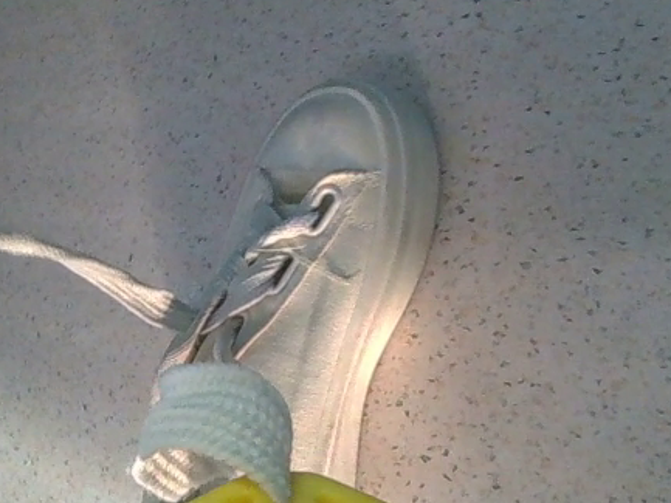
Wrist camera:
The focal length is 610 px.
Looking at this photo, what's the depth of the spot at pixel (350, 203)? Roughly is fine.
It's about 26 cm away.

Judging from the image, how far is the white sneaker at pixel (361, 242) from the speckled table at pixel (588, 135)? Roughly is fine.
About 11 cm, straight-line.

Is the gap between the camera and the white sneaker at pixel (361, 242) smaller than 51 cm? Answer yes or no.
yes

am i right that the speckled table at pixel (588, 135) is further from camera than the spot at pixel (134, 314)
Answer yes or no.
no

